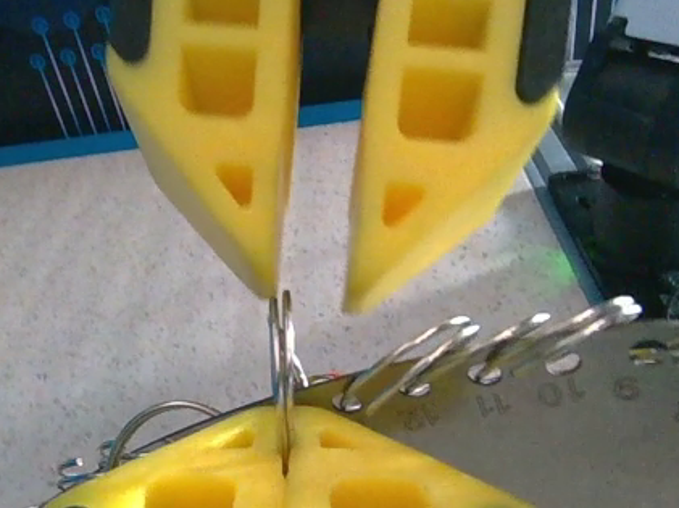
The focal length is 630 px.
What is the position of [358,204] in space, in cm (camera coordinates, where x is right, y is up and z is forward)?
(0.2, 0.7, 8.6)

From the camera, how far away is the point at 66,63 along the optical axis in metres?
0.658

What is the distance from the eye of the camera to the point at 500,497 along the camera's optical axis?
0.229 feet

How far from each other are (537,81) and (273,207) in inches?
1.53

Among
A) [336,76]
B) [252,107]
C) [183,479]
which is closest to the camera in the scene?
[183,479]

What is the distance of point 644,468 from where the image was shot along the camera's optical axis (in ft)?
0.343

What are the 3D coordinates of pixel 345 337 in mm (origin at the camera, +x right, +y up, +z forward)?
(3, -53, 409)

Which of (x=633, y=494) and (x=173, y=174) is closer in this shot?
(x=173, y=174)

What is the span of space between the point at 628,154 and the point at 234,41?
0.314 m

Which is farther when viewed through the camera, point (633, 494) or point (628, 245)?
point (628, 245)

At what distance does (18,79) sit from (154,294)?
0.379 m

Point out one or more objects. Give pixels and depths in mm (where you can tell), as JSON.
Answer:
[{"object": "numbered metal strip", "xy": [600, 433], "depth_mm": 103}, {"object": "small silver split ring", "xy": [284, 341]}]

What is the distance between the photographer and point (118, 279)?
481 millimetres

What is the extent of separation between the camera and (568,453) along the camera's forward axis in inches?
4.12

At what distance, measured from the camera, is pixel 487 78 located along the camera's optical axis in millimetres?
84

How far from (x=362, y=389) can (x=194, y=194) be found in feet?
0.137

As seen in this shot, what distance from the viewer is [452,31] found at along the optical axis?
0.295 ft

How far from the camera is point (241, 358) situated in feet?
1.327
